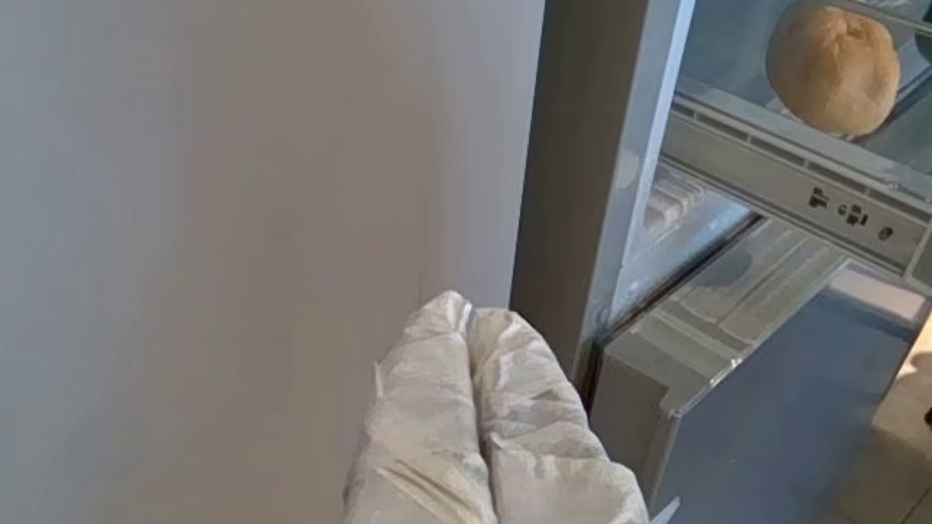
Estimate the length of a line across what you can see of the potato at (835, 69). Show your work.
Actual span ~ 8.1 cm
Opposite edges: (767, 47), (896, 90)
Span in the image = sqrt((896 - 767)**2 + (90 - 47)**2) = 136 px
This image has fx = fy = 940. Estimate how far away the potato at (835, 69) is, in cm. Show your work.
Distance = focal length * actual span / span in the image = 940 * 8.1 / 136 = 56.0 cm
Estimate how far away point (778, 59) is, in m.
0.577
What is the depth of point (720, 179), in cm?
50.7
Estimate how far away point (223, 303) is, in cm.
33.7
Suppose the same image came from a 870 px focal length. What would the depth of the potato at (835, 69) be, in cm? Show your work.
Distance = focal length * actual span / span in the image = 870 * 8.1 / 136 = 51.8 cm
